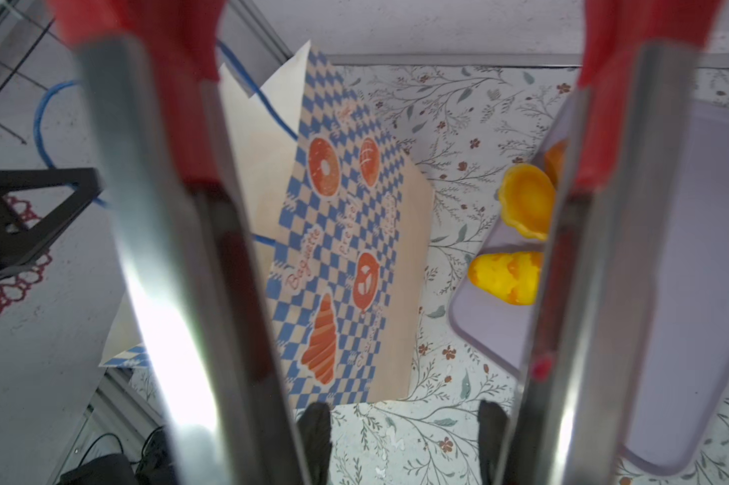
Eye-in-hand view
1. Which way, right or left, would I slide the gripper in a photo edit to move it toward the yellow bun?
right
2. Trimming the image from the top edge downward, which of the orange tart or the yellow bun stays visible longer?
the yellow bun
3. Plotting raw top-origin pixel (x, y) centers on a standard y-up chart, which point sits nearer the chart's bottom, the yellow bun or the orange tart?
the orange tart
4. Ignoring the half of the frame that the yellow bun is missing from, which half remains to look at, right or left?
right
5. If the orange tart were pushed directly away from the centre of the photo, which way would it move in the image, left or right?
right
